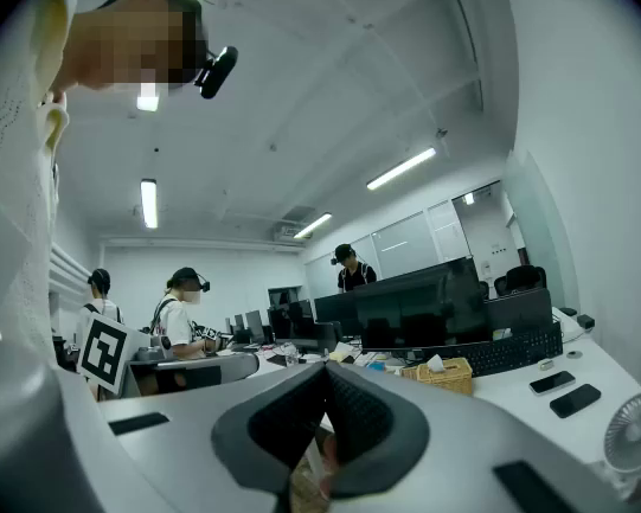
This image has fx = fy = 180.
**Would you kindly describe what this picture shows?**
A wide-angle view from a gripper shows a white office with desks, computer monitors and several people wearing dark headgear.

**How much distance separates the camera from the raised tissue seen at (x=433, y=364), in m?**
Approximately 0.48 metres

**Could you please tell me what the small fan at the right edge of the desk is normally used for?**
Blowing air to cool someone

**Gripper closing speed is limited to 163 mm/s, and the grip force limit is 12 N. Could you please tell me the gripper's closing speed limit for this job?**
163 mm/s

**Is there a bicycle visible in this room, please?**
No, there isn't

